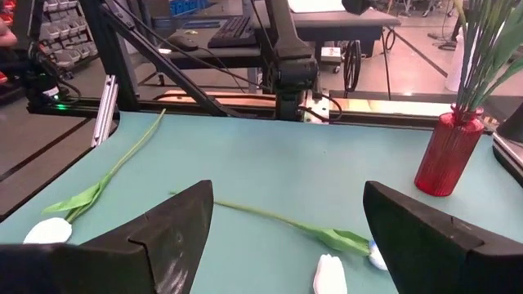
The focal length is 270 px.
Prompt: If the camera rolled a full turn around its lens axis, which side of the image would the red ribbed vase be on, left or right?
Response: Right.

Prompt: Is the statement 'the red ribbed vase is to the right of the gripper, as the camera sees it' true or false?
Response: True.

